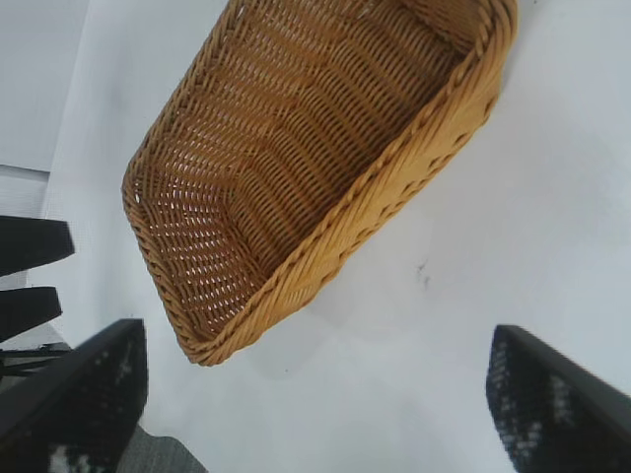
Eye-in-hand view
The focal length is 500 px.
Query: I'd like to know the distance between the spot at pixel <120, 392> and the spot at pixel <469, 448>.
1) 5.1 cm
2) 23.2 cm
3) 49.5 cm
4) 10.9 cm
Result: 2) 23.2 cm
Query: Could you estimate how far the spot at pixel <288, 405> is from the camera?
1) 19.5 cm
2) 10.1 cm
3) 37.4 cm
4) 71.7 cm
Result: 3) 37.4 cm
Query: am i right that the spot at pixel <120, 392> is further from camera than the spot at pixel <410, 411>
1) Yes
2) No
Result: 2) No
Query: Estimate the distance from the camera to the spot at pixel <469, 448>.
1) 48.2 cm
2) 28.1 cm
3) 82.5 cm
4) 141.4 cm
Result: 2) 28.1 cm
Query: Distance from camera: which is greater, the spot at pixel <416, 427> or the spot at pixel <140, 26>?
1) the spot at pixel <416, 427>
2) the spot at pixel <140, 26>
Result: 2) the spot at pixel <140, 26>
